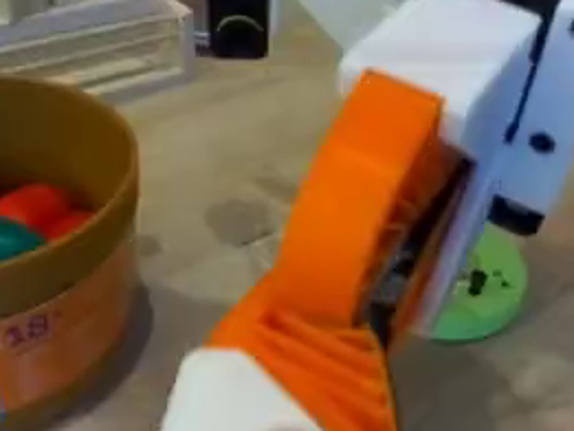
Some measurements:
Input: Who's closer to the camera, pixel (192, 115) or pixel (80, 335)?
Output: pixel (80, 335)
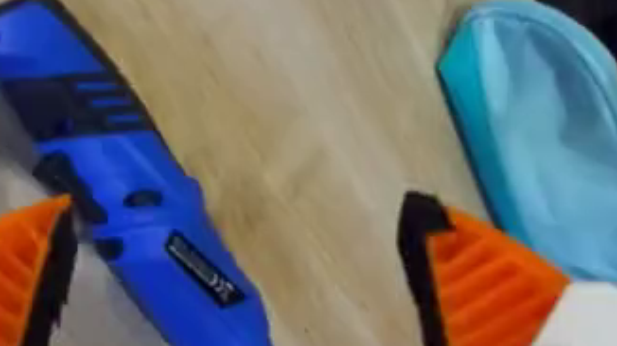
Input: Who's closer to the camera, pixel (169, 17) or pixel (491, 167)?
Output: pixel (169, 17)
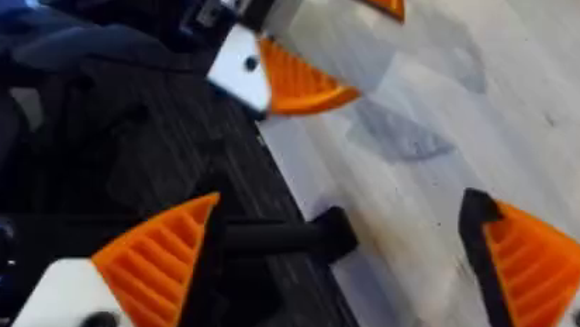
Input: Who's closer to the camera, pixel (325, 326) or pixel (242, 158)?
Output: pixel (325, 326)
